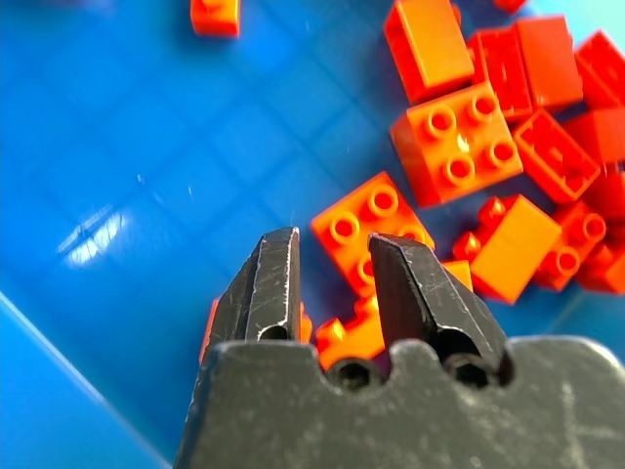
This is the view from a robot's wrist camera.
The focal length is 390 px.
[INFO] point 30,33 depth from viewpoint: 5.1 inches
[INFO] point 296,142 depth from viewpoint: 5.4 inches
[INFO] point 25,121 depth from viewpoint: 5.0 inches
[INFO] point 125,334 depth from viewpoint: 4.9 inches
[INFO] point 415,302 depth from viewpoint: 2.8 inches
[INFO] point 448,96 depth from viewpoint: 5.5 inches
